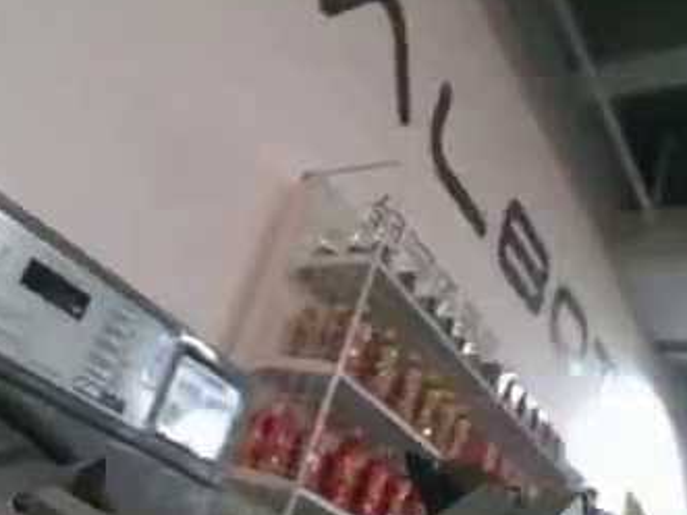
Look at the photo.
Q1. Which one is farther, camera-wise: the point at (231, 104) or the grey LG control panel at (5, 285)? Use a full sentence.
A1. Comparing the grey LG control panel at (5, 285) and the point at (231, 104), the more distant object is the point at (231, 104).

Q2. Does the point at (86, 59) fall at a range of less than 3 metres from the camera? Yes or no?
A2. yes

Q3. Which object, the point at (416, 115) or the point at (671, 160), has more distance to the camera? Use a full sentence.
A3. Out of the point at (416, 115) and the point at (671, 160), the one further from the camera is the point at (671, 160).

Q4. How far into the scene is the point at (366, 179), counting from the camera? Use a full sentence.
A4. The point at (366, 179) is at a depth of 2.69 metres.

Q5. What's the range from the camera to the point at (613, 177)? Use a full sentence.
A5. The z-distance from the camera to the point at (613, 177) is 5.51 metres.

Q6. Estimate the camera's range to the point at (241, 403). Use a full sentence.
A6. The point at (241, 403) lies at roughly 0.82 metres from the camera.

